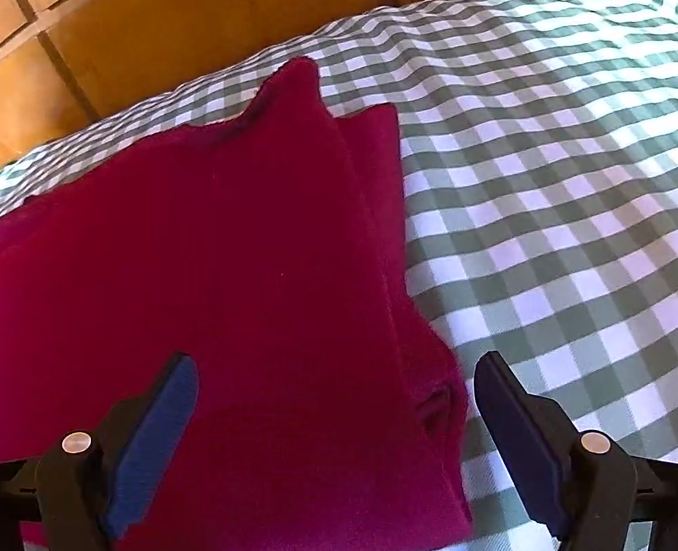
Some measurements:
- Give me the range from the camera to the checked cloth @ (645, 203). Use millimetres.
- 185 mm
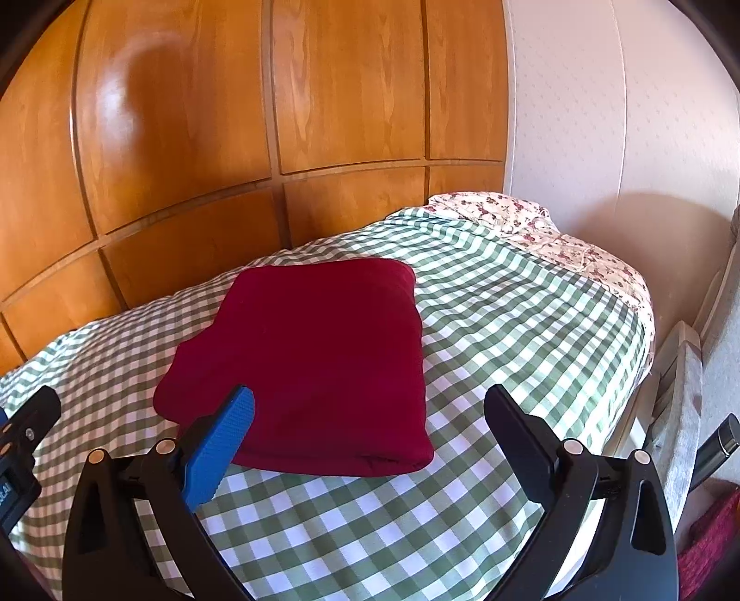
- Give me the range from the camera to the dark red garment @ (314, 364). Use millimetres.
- 226 mm
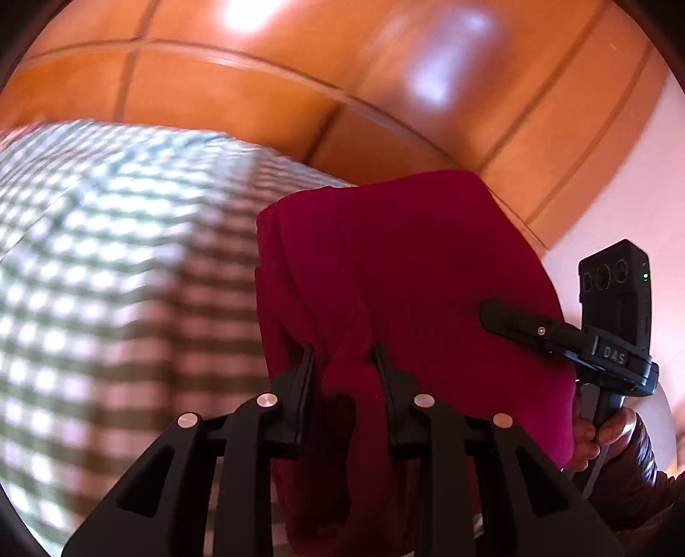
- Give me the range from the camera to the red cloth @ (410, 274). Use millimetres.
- 147 mm
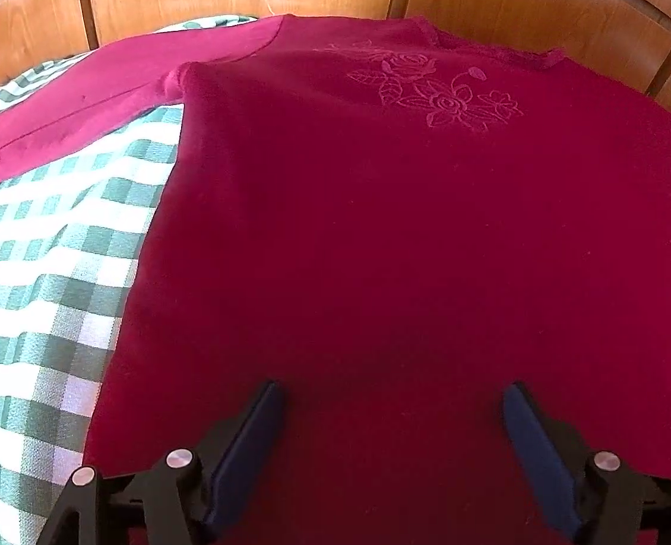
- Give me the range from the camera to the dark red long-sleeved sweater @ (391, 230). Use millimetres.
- 148 mm
